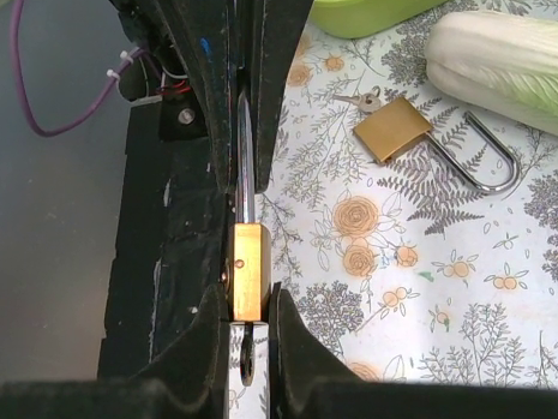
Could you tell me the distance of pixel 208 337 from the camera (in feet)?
0.322

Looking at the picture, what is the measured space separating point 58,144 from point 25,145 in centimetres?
5.1

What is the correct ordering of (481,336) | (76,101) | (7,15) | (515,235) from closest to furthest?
(481,336) → (515,235) → (76,101) → (7,15)

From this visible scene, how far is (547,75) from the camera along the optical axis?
35.8cm

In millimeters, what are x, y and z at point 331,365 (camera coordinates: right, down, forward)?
(10, 28, 85)

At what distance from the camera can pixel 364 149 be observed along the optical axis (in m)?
0.450

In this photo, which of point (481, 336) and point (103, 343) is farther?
point (103, 343)

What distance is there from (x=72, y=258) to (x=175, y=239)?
122mm

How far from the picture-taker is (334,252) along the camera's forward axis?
417mm

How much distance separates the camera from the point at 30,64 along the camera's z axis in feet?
2.099

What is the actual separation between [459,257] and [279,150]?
0.196m

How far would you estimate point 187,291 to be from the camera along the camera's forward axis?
1.446 ft

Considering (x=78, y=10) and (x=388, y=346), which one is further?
(x=78, y=10)

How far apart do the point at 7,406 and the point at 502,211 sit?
16.38 inches

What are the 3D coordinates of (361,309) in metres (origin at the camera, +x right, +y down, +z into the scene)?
(0.069, 0.083, 0.391)

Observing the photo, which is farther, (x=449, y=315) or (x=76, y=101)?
(x=76, y=101)

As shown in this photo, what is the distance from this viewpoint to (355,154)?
45.1 cm

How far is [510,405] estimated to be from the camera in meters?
0.033

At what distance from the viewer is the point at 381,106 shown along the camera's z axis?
46.4cm

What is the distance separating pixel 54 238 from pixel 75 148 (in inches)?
4.49

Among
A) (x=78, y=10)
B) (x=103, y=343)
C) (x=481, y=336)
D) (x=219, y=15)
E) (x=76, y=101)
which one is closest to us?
(x=219, y=15)

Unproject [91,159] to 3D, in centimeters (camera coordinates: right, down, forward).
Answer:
(-21.7, -5.8, 53.9)

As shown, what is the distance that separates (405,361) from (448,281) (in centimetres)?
7.4
